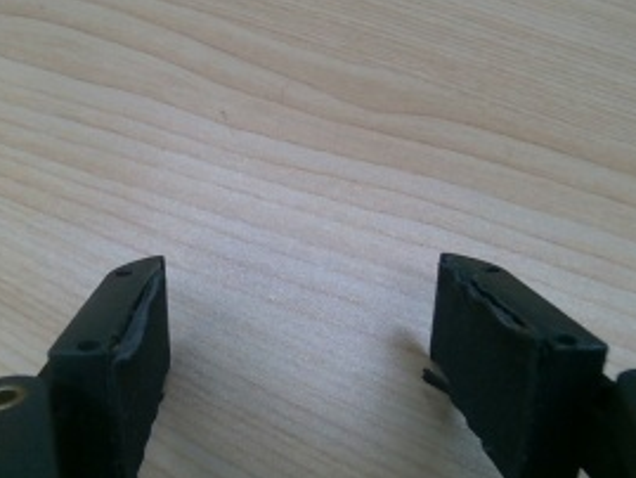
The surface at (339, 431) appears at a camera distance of 10.0 centimetres.
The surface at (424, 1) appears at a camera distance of 17.7 centimetres.
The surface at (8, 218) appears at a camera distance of 11.6 centimetres.
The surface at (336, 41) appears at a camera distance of 16.2 centimetres.
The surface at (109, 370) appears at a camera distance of 6.0 centimetres.
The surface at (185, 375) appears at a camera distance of 10.2 centimetres.
